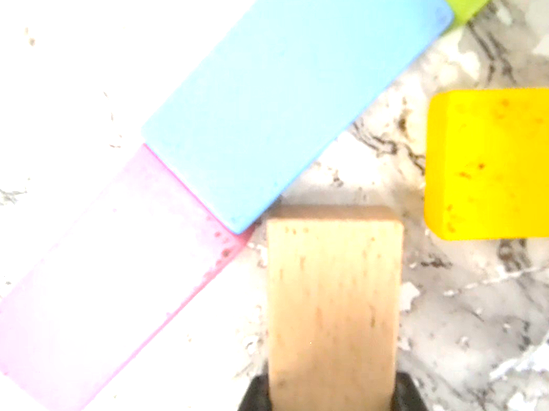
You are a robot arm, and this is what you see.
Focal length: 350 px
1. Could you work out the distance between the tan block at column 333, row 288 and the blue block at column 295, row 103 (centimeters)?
around 3.7 centimeters
